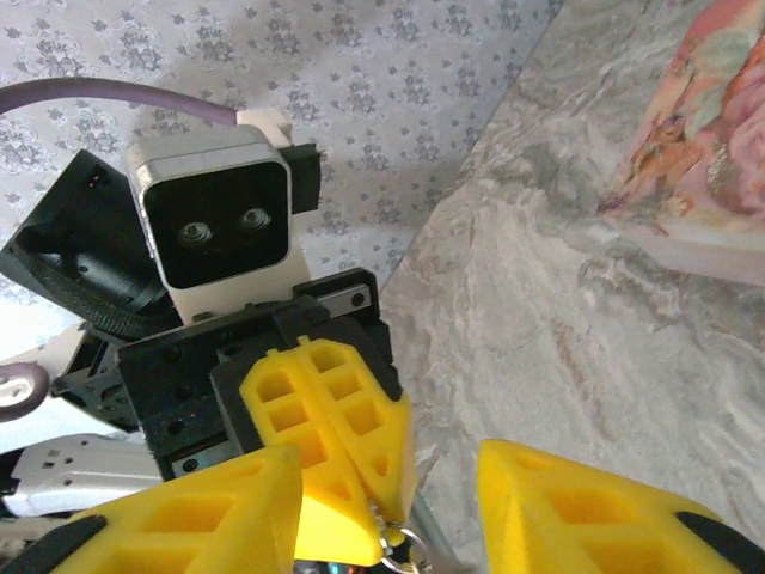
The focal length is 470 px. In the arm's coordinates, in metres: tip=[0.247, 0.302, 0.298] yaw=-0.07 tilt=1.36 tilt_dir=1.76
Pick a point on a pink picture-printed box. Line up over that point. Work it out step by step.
Pink picture-printed box: at (686, 194)
Going straight down, the gripper lands: right of the picture
Offset right in the picture ≈ 0.068 m (measured parallel to the ground, though from here the point appears left of the landing spot)
Offset up in the picture ≈ 0.198 m
Picture right, in the arm's axes = (cos(yaw), sin(yaw)) = (cos(-0.07), sin(-0.07)) = (0.998, -0.070)
Picture up, in the arm's axes = (-sin(yaw), cos(yaw)) = (0.070, 0.998)
Move = offset right × picture right + offset up × picture up = 0.068 × (0.998, -0.070) + 0.198 × (0.070, 0.998) = (0.082, 0.193) m
New position = tip + move = (0.247, 0.302) + (0.082, 0.193) = (0.329, 0.495) m
Distance to move = √(0.082² + 0.193²) = 0.210 m
Lined up already (within 0.02 m)? 0.210 ≥ 0.02, so no
